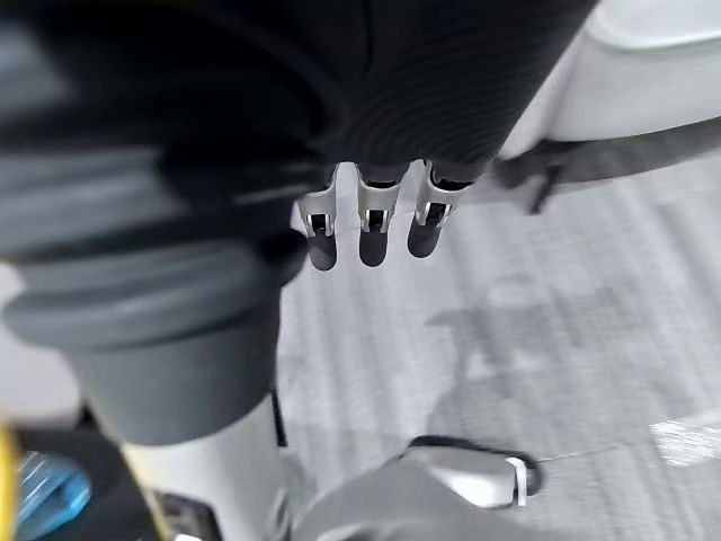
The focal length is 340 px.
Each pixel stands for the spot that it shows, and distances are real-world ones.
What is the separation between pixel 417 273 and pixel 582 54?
377mm

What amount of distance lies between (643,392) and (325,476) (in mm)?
492

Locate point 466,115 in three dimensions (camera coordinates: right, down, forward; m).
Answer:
(0.023, -0.033, 0.067)

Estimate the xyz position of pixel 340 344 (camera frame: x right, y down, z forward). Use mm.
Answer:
(-17, 111, 620)

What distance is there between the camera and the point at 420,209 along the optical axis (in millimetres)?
146

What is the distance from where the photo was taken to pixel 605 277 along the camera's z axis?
0.542m

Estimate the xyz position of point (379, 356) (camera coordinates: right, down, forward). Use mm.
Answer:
(50, 128, 594)

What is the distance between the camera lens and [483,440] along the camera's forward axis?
1.687 feet

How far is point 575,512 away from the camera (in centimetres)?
46.0

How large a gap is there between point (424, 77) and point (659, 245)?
67.7 cm

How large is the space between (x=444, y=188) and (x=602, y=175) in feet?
2.093

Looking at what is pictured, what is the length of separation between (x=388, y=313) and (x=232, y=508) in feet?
1.843

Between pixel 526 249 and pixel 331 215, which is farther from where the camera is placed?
pixel 526 249

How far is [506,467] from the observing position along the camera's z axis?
47.9 cm

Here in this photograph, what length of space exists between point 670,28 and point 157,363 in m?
0.445

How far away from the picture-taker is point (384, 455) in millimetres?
542

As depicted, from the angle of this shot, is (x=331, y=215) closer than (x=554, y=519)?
Yes

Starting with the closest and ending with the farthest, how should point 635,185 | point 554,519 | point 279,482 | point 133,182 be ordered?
1. point 133,182
2. point 279,482
3. point 554,519
4. point 635,185

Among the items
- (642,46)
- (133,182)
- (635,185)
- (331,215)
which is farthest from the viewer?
(635,185)

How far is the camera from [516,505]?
47.6cm

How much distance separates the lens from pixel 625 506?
44.8 cm

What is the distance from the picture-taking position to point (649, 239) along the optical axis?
0.542 m
